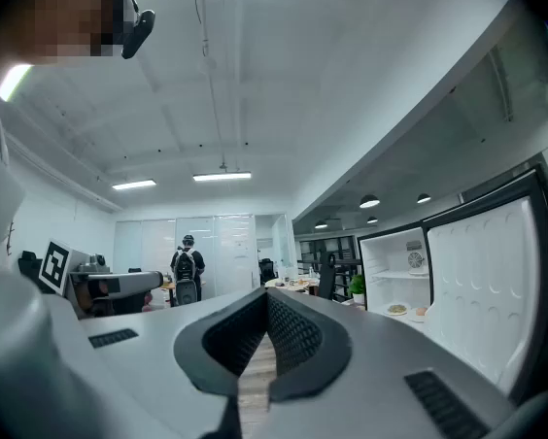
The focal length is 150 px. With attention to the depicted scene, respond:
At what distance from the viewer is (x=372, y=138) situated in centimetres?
132.1

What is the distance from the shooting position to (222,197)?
3.979 meters

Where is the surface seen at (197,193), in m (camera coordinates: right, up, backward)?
(-2.175, 0.738, -3.862)

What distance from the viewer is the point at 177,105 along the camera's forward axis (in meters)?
1.949

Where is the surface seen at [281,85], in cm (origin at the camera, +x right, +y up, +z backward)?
(14.0, 225.6, -197.0)

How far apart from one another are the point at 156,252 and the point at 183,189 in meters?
1.891

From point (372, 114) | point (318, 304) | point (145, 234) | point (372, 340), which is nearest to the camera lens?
point (372, 340)

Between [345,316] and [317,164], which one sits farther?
[317,164]

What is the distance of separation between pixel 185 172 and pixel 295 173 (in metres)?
3.132

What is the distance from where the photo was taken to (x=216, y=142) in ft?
9.807

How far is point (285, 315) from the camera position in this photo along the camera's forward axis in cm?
8.1

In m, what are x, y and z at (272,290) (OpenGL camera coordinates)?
(-0.001, -0.053, -0.103)

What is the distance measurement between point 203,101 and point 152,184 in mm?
2107

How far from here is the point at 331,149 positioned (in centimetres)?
213.0

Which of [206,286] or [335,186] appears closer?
[335,186]

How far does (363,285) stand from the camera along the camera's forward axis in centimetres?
70.0

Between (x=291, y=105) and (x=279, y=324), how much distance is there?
126.32 inches

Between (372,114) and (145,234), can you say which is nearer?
(372,114)

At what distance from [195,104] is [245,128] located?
111.7 centimetres

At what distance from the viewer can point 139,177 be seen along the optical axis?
3.405 metres

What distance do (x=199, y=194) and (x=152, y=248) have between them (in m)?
1.995

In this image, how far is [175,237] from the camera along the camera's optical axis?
11.333 ft

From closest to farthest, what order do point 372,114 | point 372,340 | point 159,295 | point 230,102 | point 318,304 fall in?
point 372,340, point 318,304, point 372,114, point 230,102, point 159,295
